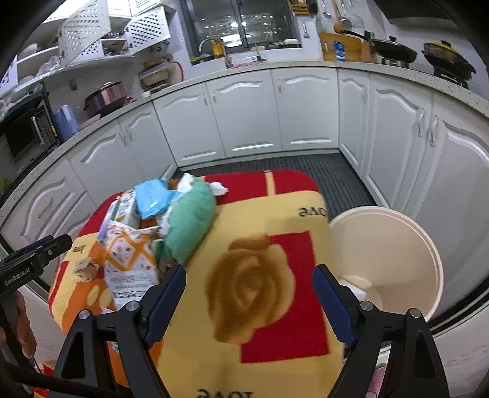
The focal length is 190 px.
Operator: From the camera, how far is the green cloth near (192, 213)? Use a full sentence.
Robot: The photo places the green cloth near (192, 213) at a depth of 24.5 cm.
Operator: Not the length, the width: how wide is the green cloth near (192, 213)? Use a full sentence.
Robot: The green cloth near (192, 213) has a width of 5.7 cm.
